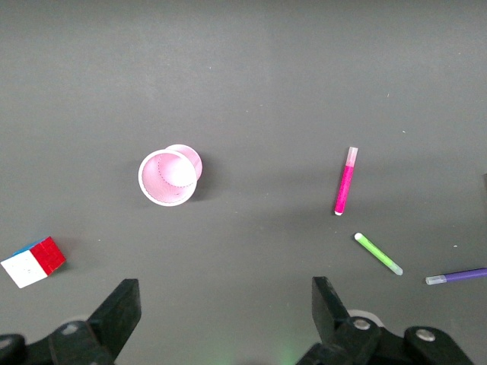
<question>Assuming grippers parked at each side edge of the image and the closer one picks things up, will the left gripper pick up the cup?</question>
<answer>Yes.</answer>
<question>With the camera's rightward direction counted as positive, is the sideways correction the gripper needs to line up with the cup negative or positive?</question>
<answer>Negative.</answer>
